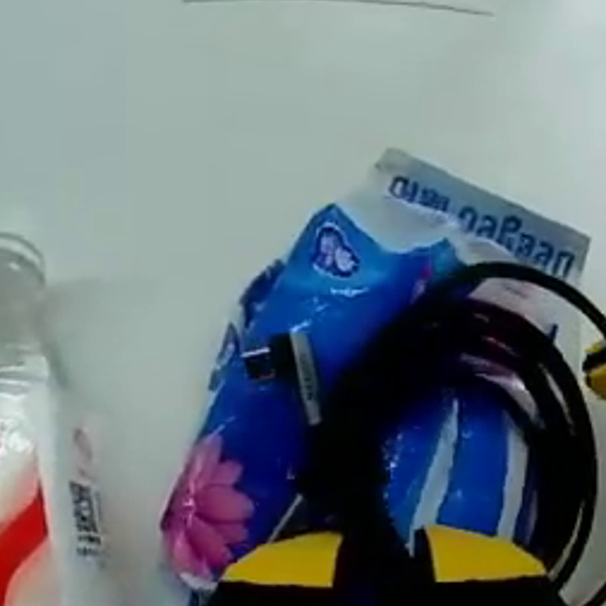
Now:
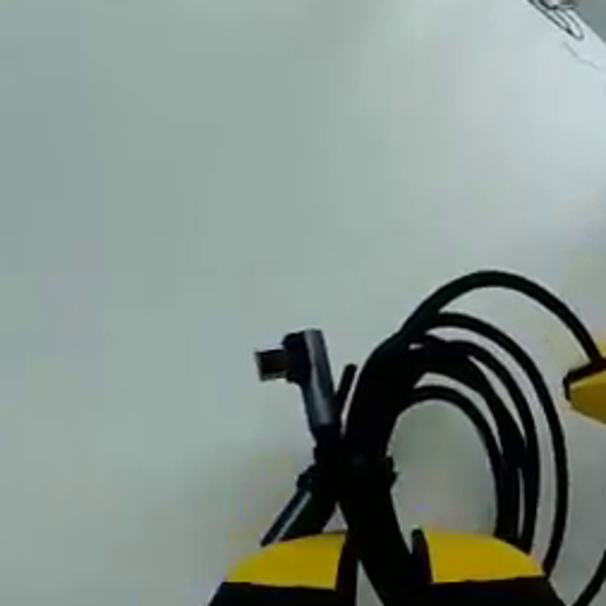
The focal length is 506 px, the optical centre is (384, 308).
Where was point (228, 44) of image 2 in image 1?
[598, 100]
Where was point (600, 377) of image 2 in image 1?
moved
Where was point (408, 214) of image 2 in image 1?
out of view
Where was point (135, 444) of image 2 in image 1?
out of view
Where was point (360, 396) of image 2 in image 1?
moved
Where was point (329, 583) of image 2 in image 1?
on the gripper
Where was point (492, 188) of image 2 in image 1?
out of view
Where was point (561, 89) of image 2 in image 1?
out of view
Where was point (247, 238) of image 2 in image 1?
out of view
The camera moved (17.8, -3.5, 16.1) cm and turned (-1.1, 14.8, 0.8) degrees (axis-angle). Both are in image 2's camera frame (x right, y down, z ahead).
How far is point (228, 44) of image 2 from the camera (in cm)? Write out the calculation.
In image 1: (598, 100)
Lens distortion: too large to triangulate
Depth by eye ≈ 27.0 cm
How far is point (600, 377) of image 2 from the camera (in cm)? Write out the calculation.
In image 1: it moved, so can't triangulate
Depth by eye ≈ 15.5 cm
